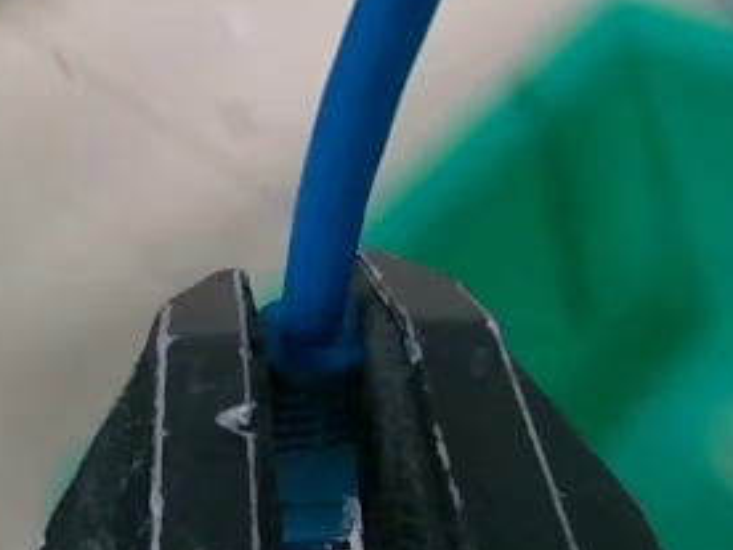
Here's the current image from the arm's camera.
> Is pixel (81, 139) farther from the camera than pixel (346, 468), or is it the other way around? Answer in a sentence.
Of pixel (81, 139) and pixel (346, 468), the more distant from the viewpoint is pixel (81, 139).
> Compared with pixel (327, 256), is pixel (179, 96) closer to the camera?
No.
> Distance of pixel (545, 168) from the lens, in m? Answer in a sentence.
The depth of pixel (545, 168) is 0.189 meters.
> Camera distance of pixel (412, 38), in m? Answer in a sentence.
The range from the camera to pixel (412, 38) is 0.074 meters.
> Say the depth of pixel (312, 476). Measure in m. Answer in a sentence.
From where the picture was taken, pixel (312, 476) is about 0.094 meters away.
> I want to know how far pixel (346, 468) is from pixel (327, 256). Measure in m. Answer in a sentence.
The estimated distance from pixel (327, 256) to pixel (346, 468) is 0.022 meters.
